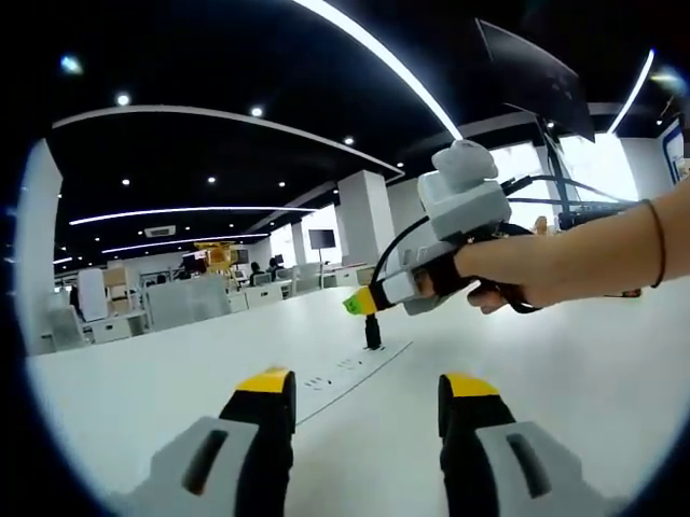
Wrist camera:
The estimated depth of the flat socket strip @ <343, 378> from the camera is 19 centimeters.
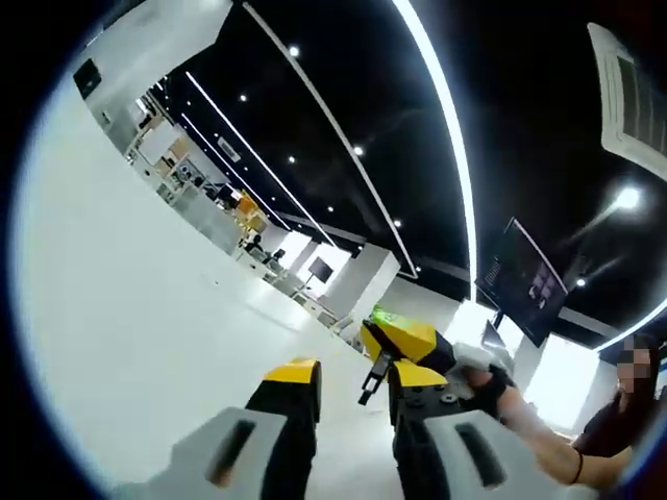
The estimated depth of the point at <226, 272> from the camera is 50 centimeters.
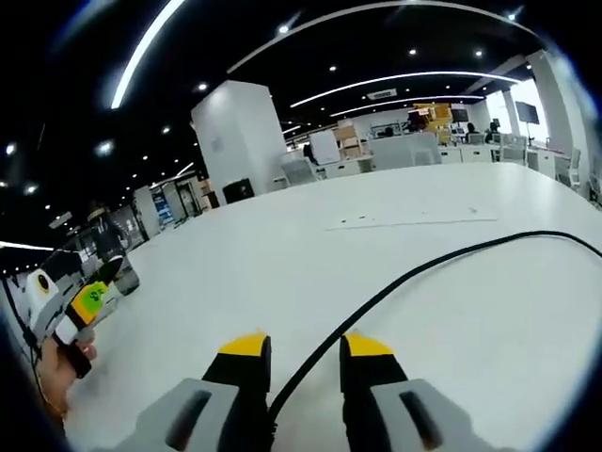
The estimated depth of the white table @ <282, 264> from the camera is 28 centimeters.
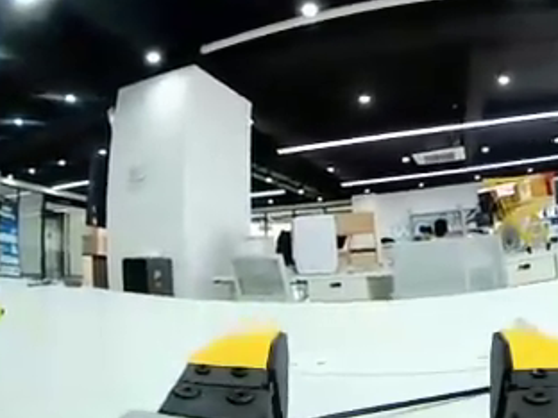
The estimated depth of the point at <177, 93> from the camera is 311 centimeters.
